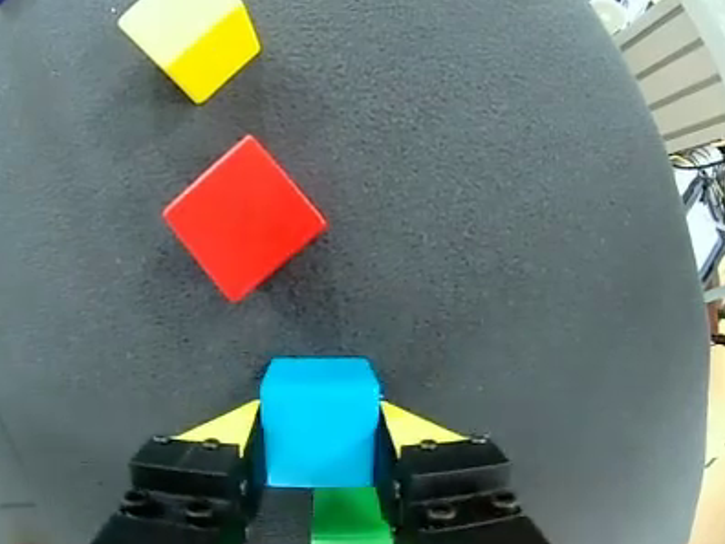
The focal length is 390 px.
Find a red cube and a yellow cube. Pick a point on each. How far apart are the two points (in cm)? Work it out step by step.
Red cube: pixel (244, 217), depth ≈ 9.0 cm
Yellow cube: pixel (189, 30), depth ≈ 8.8 cm
Offset in the image plane ≈ 5.6 cm
Depth offset = 9.0 - 8.8 = 0.2 cm
Straight-line distance = √(offset in the image plane² + depth offset²) = √(5.6² + 0.2²) = 5.6 cm
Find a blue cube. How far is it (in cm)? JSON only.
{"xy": [319, 418], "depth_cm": 9.5}
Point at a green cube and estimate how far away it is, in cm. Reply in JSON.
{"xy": [356, 539], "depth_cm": 9.0}
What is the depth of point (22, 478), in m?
0.126
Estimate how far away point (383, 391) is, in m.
0.119
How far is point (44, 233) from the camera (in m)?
0.123
